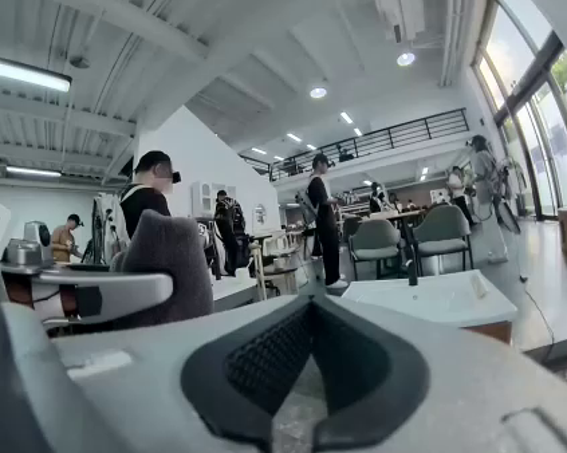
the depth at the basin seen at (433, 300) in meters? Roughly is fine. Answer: 0.6 m
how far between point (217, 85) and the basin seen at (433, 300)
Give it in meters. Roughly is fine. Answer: 6.0 m
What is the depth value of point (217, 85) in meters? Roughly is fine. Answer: 4.5 m
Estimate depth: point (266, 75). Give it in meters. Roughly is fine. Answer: 4.6 m
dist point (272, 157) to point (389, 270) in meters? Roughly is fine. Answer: 6.1 m
